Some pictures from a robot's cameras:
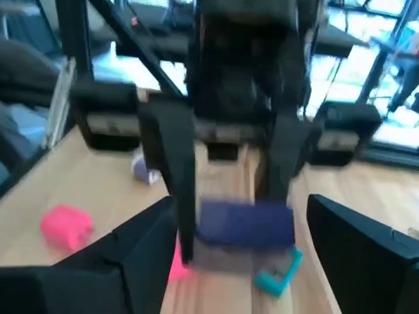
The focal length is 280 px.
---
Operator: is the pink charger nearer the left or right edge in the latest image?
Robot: Left.
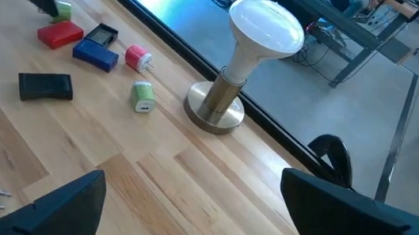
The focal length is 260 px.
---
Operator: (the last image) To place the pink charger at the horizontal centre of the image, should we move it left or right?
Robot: Right.
